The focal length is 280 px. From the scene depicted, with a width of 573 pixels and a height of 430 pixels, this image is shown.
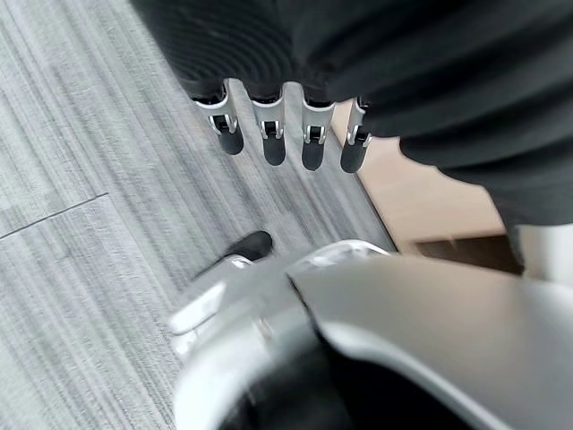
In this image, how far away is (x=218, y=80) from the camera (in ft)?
0.296

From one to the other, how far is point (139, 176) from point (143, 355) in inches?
14.67

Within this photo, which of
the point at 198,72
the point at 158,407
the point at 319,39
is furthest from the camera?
the point at 158,407

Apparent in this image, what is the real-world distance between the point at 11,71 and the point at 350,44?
2.768 ft

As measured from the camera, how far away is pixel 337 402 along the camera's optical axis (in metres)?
0.085

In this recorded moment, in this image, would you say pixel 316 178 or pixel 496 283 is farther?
pixel 316 178

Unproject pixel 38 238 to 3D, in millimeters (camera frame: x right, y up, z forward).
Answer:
(-507, -15, 559)

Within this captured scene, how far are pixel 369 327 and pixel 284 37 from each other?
3.27 inches

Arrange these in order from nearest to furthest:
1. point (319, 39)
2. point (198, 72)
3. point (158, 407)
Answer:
1. point (319, 39)
2. point (198, 72)
3. point (158, 407)

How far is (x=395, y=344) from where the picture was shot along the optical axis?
84mm

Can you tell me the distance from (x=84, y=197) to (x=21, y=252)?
6.12 inches

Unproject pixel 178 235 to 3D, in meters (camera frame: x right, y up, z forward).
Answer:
(-0.247, -0.009, 0.608)

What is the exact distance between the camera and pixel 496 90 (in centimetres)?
5.6

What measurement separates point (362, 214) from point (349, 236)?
0.066 meters

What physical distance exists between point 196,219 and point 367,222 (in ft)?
1.357

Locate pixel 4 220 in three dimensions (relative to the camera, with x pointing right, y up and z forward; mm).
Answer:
(-567, 20, 549)

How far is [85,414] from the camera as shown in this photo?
54.7 cm

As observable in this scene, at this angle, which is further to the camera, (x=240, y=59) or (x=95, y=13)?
(x=95, y=13)

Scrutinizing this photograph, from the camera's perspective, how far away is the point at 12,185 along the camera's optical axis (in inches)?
21.95

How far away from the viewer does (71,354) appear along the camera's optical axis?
55.2cm

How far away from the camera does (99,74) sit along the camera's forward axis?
24.15 inches

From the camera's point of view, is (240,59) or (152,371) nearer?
(240,59)

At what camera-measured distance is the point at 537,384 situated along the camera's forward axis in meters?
0.062
